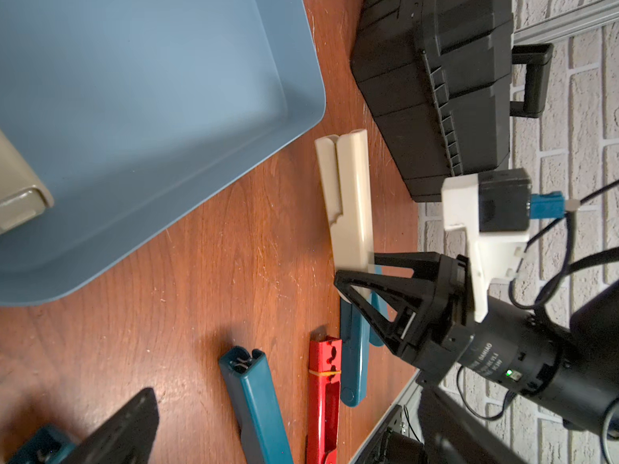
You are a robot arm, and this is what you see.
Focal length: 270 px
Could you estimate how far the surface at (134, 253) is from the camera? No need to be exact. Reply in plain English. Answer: From the lens, the surface at (134, 253) is about 158 millimeters away.
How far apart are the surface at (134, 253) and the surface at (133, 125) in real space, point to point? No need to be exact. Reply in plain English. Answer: The vector from the surface at (134, 253) to the surface at (133, 125) has a length of 73 millimeters.
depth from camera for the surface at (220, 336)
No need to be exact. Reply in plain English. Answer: The z-distance from the camera to the surface at (220, 336) is 209 millimeters.
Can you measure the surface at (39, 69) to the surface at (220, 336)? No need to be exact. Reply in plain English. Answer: A straight line from the surface at (39, 69) to the surface at (220, 336) would be 185 millimeters long.
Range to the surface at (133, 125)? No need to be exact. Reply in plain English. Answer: The surface at (133, 125) lies at roughly 158 millimeters from the camera.
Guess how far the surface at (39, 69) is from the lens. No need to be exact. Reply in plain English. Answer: The distance from the camera to the surface at (39, 69) is 124 millimeters.
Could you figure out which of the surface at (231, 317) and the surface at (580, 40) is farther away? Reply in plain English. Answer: For the surface at (231, 317) versus the surface at (580, 40), the deeper object is the surface at (580, 40).
